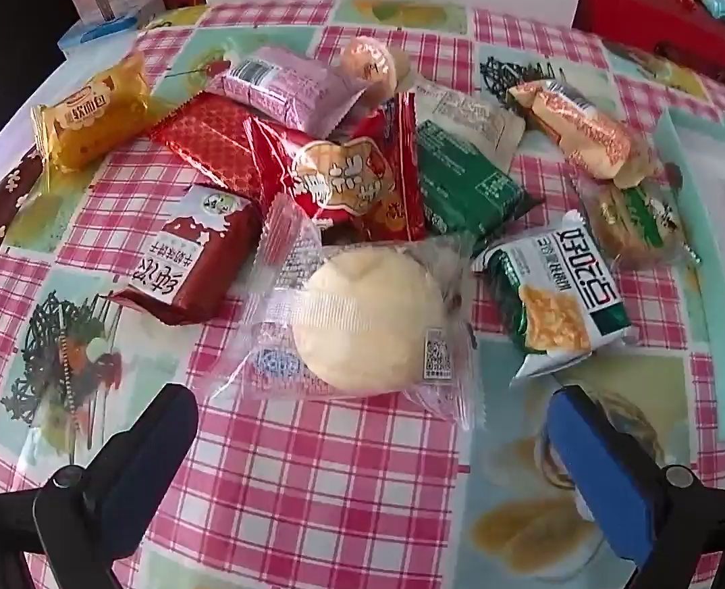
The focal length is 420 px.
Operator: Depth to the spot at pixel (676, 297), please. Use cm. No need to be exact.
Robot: 18 cm
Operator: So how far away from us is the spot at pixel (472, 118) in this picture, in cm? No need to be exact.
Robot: 22 cm
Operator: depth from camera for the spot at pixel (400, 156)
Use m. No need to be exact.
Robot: 0.18 m
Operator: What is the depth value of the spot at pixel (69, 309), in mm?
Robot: 193 mm
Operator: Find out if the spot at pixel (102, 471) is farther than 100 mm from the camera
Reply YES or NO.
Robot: NO
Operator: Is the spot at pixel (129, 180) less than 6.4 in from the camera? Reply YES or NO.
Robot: NO
